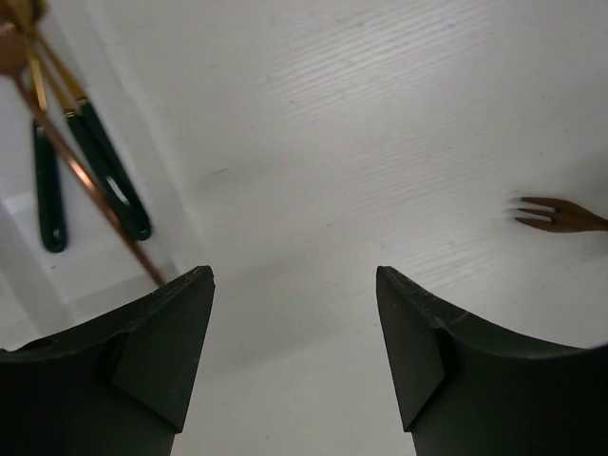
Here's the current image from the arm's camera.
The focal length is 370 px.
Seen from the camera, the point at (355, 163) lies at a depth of ten inches.
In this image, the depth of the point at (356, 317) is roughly eleven inches.
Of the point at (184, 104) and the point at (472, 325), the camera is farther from the point at (184, 104).
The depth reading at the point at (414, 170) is ten inches.
